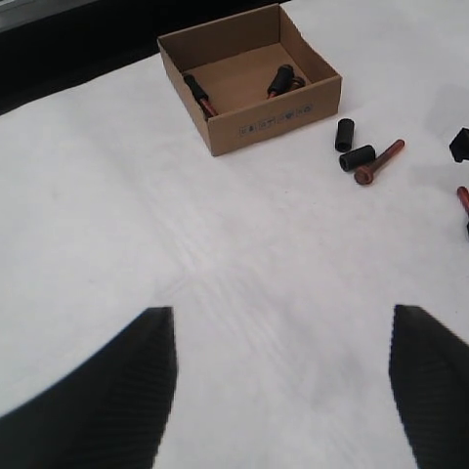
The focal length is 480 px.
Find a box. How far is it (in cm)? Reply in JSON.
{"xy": [269, 123], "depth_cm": 50.2}
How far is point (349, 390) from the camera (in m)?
0.372
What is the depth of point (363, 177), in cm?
47.6
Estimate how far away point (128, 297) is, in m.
0.417
